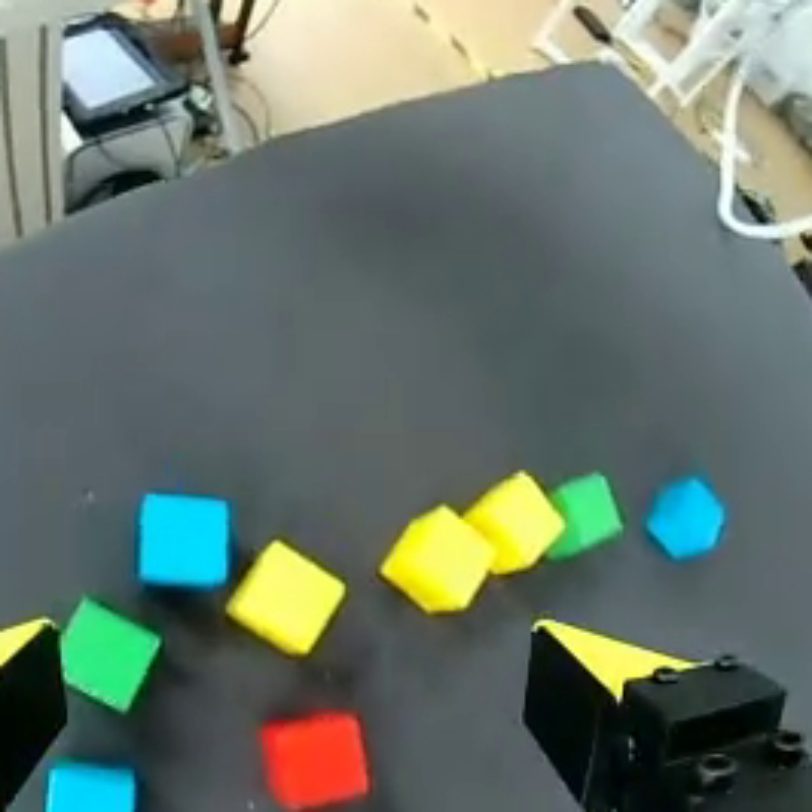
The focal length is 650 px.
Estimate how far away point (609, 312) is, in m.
0.384
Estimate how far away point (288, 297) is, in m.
0.314
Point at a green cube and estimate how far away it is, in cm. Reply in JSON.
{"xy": [105, 648], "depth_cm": 20.0}
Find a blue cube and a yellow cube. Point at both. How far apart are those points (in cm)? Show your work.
Blue cube: at (93, 801), depth ≈ 17.7 cm
Yellow cube: at (288, 596), depth ≈ 22.7 cm
Gap in the image plane ≈ 9.0 cm
Depth gap = 22.7 - 17.7 = 5.0 cm
Distance = √(gap in the image plane² + depth gap²) = √(9.0² + 5.0²) = 10.3 cm
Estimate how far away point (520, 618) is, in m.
0.284
